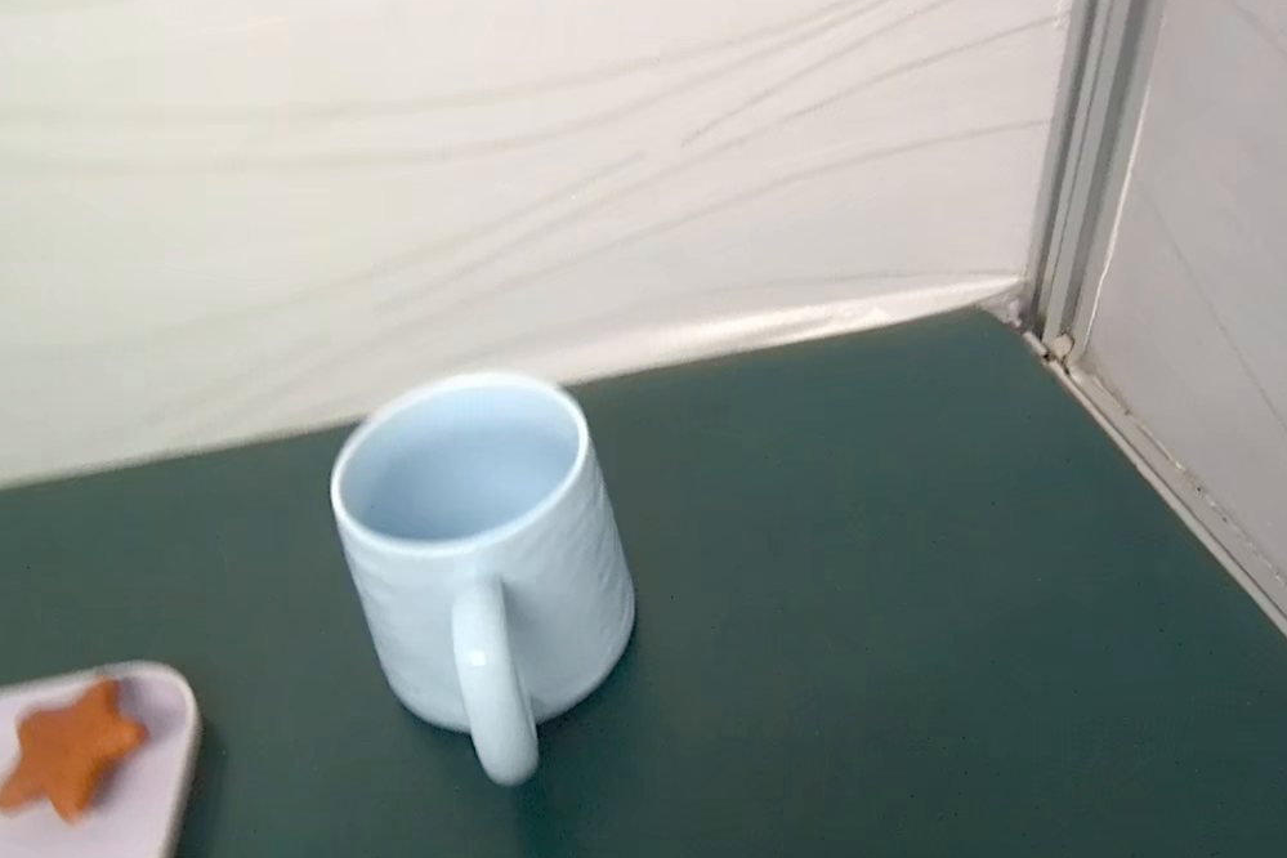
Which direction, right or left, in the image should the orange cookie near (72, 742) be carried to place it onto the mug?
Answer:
right
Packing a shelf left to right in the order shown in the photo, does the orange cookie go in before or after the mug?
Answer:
before
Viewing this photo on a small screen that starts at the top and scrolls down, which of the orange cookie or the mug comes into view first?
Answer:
the mug
